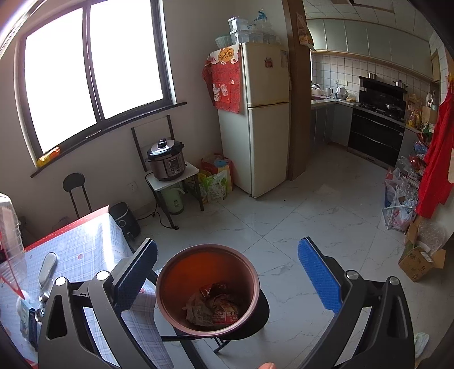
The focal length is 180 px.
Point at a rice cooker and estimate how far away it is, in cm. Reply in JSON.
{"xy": [166, 160], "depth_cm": 117.6}
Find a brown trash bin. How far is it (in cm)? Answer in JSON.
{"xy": [209, 287], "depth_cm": 50.2}
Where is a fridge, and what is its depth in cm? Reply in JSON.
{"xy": [261, 119], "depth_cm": 124.8}
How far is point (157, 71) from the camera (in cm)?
127.2
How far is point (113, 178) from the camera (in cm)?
131.4
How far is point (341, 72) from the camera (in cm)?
206.2
